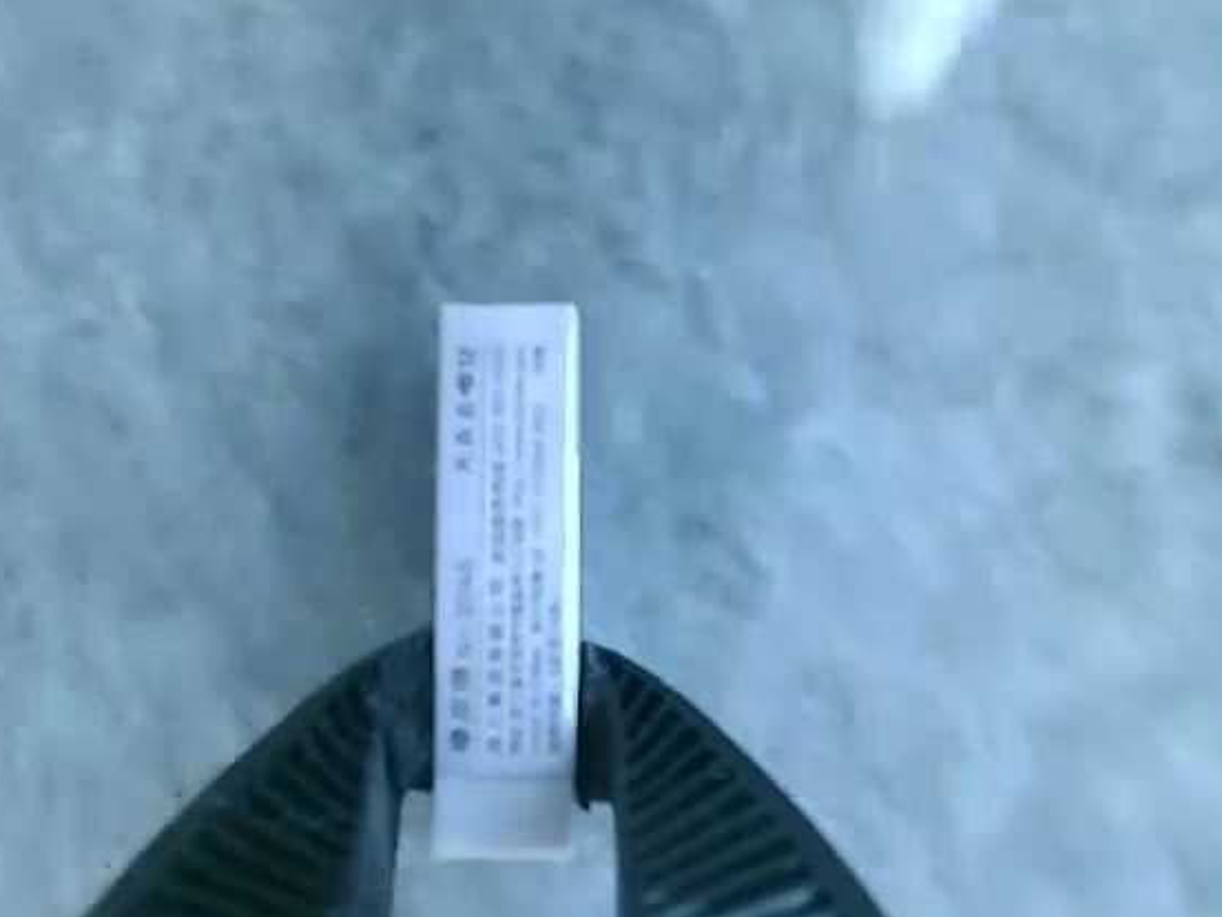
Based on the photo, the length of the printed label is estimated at 6.3 cm.
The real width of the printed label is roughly 1.6 cm.
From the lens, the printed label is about 11.3 cm away.
